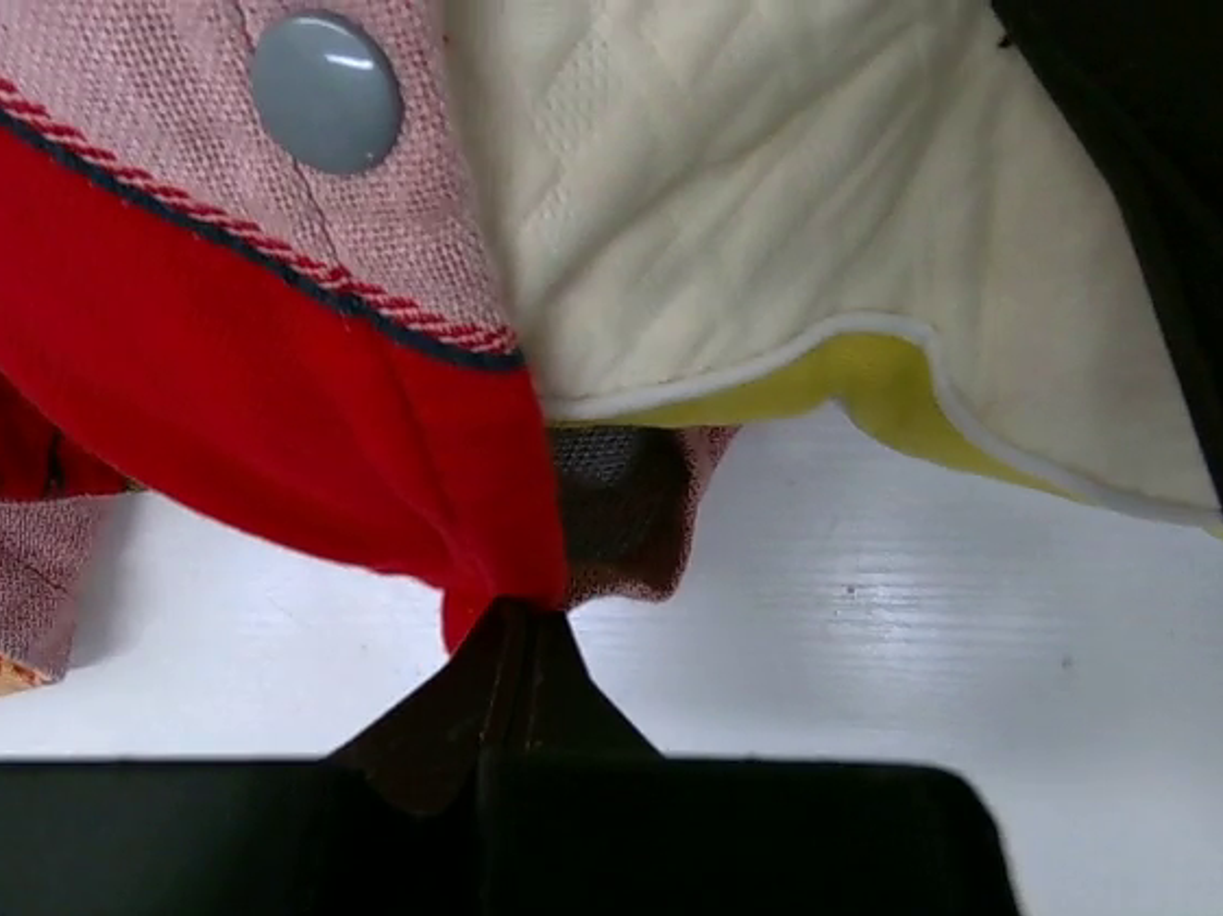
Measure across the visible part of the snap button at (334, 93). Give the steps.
Real span ~ 1.5 cm
Endpoints: (253, 93), (400, 93)
Span in the image = 400 - 253 = 147 px
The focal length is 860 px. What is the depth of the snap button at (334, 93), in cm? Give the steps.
Distance from the camera = focal length * real span / span in the image = 860 * 1.5 / 147 = 8.8 cm
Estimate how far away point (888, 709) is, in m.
0.227
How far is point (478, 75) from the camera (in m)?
0.090
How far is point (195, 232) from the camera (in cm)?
9.6
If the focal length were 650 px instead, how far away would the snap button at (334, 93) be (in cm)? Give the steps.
Distance from the camera = focal length * real span / span in the image = 650 * 1.5 / 147 = 6.6 cm
